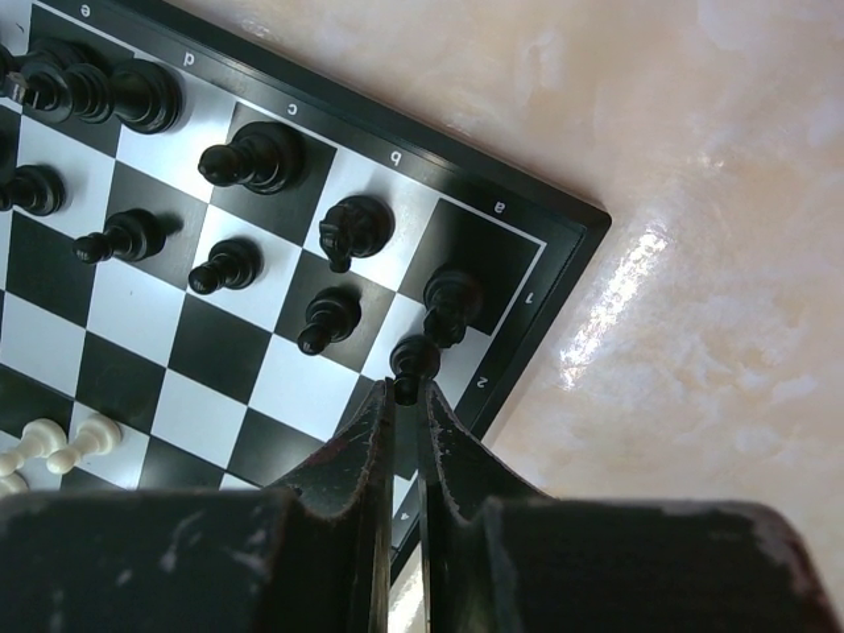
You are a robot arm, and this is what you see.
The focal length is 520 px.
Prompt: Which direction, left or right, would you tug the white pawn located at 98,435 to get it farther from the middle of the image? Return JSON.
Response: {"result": "left"}

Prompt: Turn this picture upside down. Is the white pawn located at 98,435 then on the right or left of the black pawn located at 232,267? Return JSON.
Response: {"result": "right"}

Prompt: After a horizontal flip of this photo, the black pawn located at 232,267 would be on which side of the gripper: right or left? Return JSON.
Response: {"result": "right"}

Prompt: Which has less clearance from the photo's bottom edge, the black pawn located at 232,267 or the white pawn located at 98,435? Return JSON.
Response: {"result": "the white pawn"}

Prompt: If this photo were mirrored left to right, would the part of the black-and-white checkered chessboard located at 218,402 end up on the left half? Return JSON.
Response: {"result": "no"}

